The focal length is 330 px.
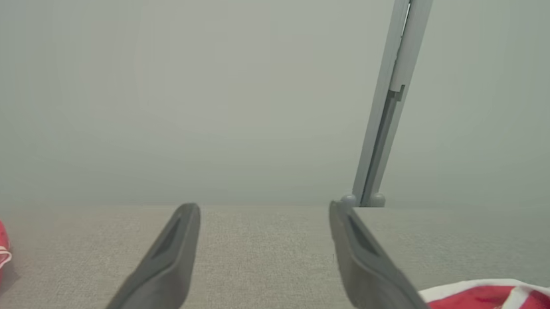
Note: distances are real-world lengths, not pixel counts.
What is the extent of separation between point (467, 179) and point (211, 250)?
724 mm

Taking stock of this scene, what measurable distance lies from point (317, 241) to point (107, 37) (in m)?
0.505

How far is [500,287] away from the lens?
0.942 ft

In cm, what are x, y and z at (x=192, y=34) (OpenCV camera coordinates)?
(-14.9, -21.4, 60.7)

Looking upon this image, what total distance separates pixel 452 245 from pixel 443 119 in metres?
0.428

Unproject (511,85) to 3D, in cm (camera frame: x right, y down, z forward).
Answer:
(51.8, -15.2, 73.2)

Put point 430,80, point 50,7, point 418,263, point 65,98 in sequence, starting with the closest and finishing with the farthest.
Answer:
point 418,263 < point 50,7 < point 65,98 < point 430,80

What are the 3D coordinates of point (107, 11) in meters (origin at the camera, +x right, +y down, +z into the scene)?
(-0.284, -0.242, 0.572)

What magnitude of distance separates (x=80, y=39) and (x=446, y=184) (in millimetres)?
849

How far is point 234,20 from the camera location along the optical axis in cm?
60.9

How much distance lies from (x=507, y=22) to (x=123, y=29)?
2.421 ft

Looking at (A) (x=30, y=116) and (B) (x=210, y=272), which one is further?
(A) (x=30, y=116)

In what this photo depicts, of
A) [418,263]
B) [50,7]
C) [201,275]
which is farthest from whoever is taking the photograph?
[50,7]

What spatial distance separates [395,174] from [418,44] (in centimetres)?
29.4

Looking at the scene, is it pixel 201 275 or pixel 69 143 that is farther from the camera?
pixel 69 143

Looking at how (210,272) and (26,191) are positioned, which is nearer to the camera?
(210,272)

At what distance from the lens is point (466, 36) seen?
0.681 m

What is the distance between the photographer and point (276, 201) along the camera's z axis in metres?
0.766

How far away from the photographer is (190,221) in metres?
0.090

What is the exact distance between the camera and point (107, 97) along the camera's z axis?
0.623 metres

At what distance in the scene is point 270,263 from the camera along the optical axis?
13.14 inches

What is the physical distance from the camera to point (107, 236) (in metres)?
0.368

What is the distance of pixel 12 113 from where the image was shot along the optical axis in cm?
60.5
